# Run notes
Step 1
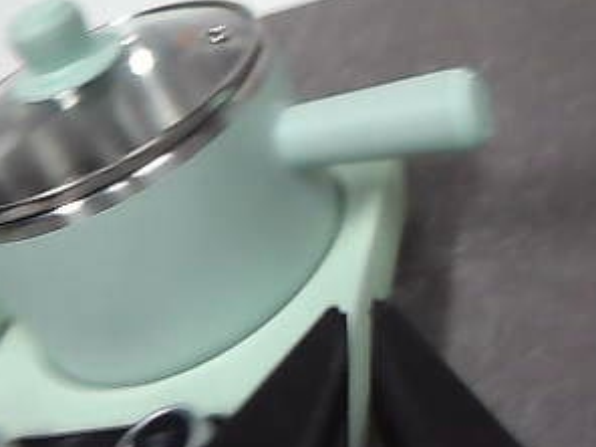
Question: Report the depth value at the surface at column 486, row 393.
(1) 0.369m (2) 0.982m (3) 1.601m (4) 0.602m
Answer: (1)

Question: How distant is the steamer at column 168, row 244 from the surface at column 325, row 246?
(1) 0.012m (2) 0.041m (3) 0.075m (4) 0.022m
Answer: (3)

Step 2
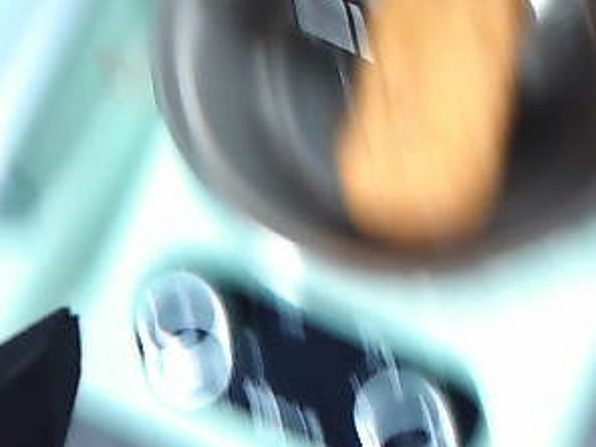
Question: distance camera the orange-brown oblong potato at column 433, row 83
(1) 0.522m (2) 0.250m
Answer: (2)

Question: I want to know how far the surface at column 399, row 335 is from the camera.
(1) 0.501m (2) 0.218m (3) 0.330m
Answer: (3)

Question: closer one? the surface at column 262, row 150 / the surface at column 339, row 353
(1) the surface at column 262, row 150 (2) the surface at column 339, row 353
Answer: (1)

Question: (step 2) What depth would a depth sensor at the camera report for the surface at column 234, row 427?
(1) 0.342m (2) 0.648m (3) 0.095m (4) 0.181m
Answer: (1)

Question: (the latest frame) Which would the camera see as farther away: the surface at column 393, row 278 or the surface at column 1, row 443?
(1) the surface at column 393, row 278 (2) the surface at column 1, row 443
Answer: (1)

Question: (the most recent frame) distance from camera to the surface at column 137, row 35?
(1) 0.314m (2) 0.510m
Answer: (1)

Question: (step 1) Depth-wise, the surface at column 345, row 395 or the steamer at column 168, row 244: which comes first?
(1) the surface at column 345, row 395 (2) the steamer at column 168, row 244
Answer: (1)

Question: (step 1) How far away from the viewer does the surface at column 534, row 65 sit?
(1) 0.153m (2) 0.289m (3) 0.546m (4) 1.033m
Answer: (3)

